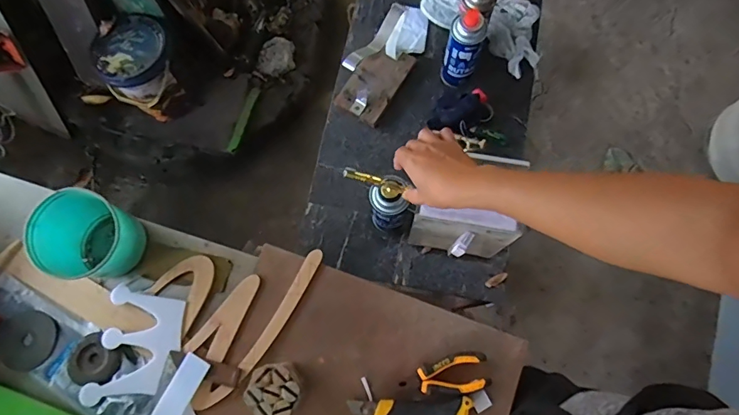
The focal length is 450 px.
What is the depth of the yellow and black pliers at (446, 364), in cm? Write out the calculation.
Opposite edges: (416, 369), (486, 359)
Real span parallel to the image plane ≈ 9.9 cm
Span in pixels = sqrt((486 - 416)^2 + (369 - 359)^2) = 71 px
Depth = focal length * real span / span in pixels = 450 * 9.9 / 71 = 62.7 cm
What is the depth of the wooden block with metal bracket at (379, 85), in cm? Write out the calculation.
Opposite edges: (406, 54), (362, 121)
Real span parallel to the image plane ≈ 17.1 cm
Span in pixels = sqrt((406 - 362)^2 + (121 - 54)^2) = 80 px
Depth = focal length * real span / span in pixels = 450 * 17.1 / 80 = 96.2 cm
